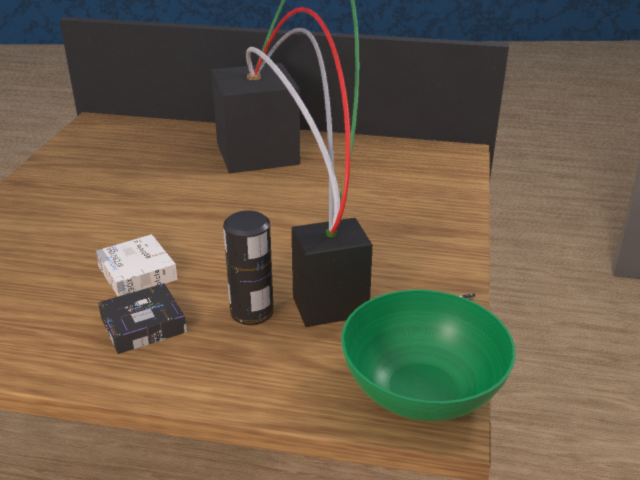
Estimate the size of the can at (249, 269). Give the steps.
Physical size ~ 13.8 cm
Endpoints: (245, 210), (254, 324)
Size in pixels = sqrt((254 - 245)**2 + (324 - 210)**2) = 114 px
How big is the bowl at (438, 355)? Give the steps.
Physical size ~ 17.4 cm
Endpoints: (344, 355), (515, 355)
Size in pixels = 515 - 344 = 171 px
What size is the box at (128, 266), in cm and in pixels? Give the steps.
Physical size ~ 8.4 cm
Endpoints: (104, 274), (168, 256)
Size in pixels = sqrt((168 - 104)**2 + (274 - 256)**2) = 66 px
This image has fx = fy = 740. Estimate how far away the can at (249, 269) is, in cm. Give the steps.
Distance = focal length * physical size / size in pixels = 740 * 13.8 / 114 = 89.6 cm
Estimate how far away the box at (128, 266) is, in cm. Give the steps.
Distance = focal length * physical size / size in pixels = 740 * 8.4 / 66 = 94.2 cm
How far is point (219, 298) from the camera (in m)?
0.94
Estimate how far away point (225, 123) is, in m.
1.17
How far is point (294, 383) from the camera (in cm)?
80.7
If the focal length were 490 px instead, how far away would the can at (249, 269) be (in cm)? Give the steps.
Distance = focal length * physical size / size in pixels = 490 * 13.8 / 114 = 59.3 cm
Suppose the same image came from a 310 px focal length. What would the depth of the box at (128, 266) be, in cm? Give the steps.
Distance = focal length * physical size / size in pixels = 310 * 8.4 / 66 = 39.5 cm
